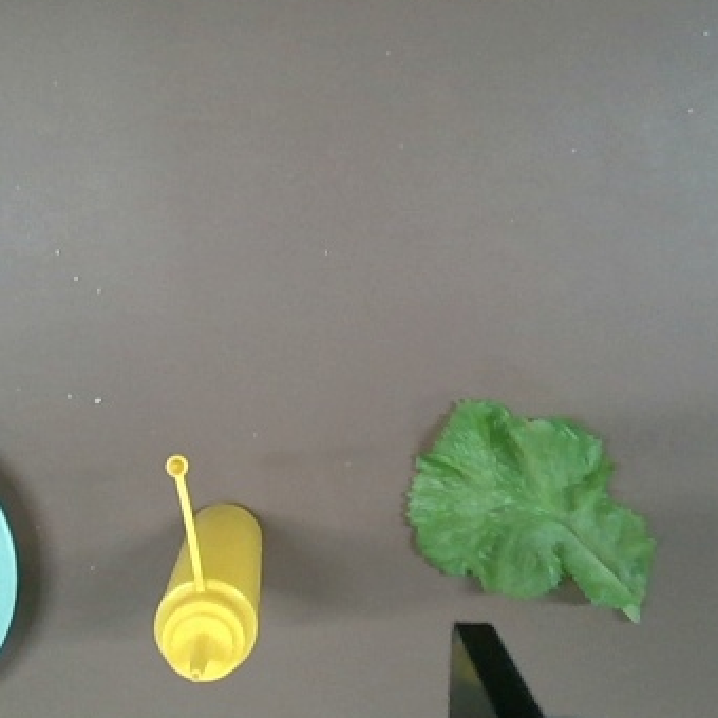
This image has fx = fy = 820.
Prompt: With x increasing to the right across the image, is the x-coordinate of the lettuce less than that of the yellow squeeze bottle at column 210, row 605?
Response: No

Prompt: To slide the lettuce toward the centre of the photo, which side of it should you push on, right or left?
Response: Right

